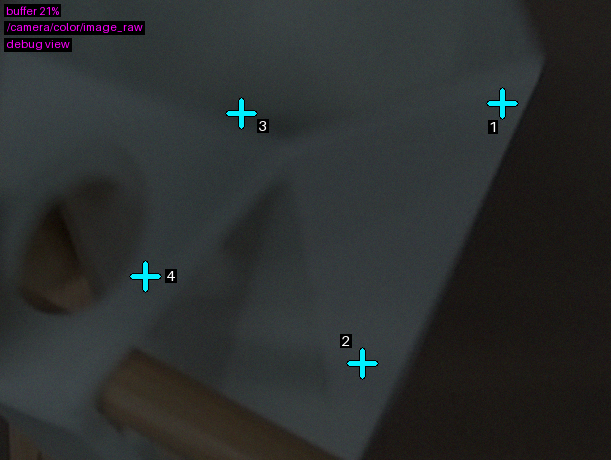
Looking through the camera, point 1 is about 17 cm away.
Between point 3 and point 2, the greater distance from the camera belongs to point 3.
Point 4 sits 13 cm from the camera.
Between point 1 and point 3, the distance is 9 cm.
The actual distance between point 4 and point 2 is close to 5 cm.
